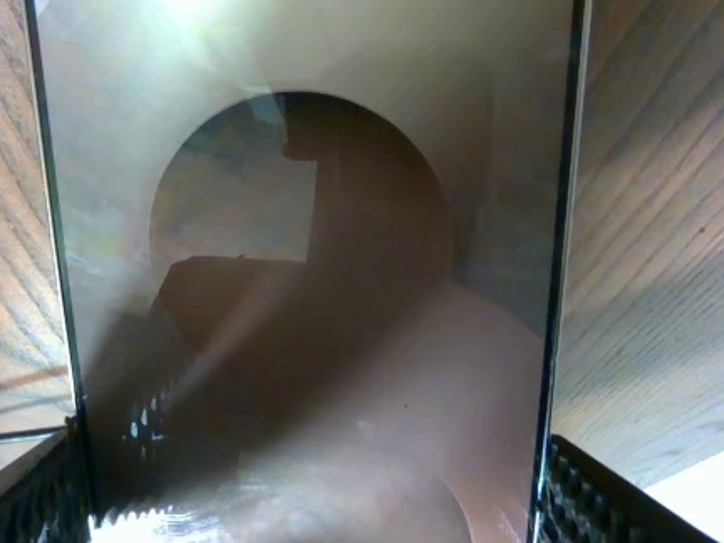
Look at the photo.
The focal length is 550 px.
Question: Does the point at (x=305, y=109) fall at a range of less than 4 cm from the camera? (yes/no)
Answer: No

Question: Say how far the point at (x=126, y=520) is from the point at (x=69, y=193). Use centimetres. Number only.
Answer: 5.5

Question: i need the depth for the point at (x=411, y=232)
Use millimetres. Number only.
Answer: 84

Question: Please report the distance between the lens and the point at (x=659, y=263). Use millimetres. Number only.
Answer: 223

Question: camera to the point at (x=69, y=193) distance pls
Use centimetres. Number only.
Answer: 8.1

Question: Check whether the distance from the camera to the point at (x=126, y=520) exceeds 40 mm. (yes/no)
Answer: Yes

